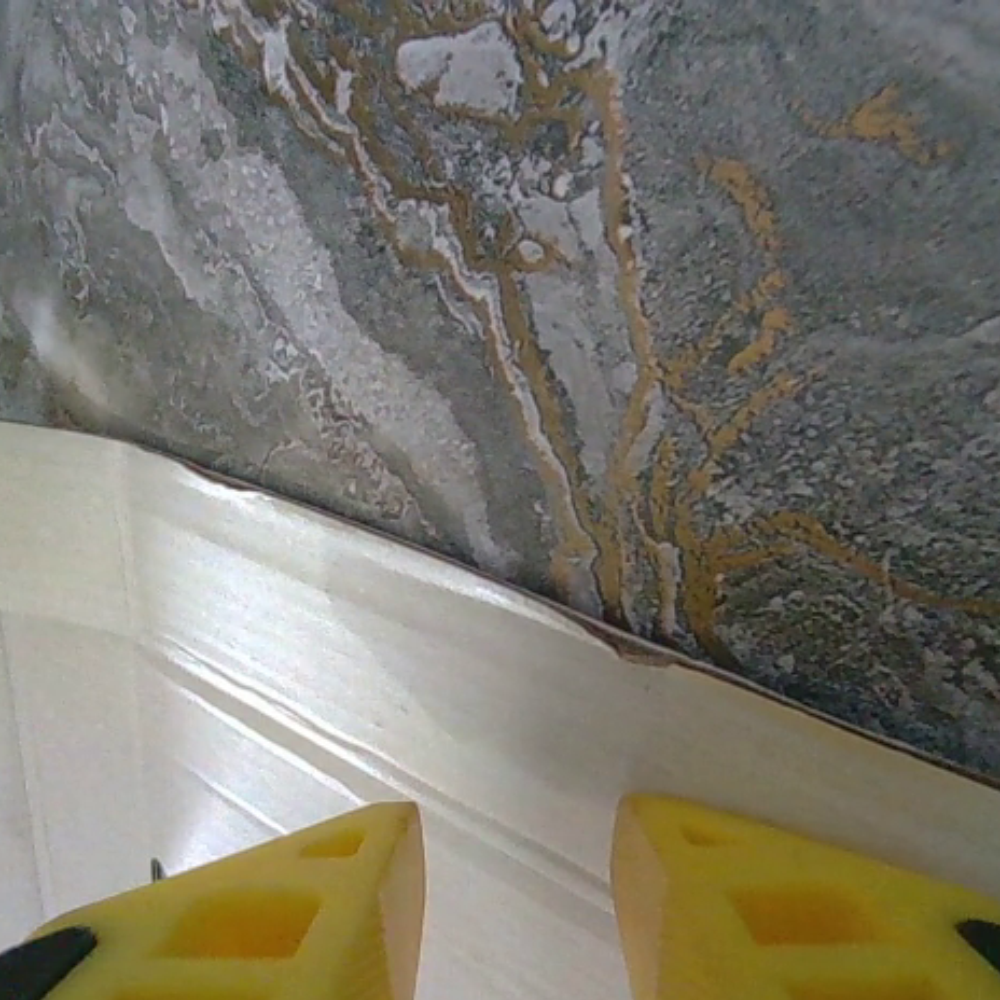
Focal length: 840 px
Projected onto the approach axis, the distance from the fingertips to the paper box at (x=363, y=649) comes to 0.028 m.
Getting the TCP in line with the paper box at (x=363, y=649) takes 0.022 m left and 0.006 m up.
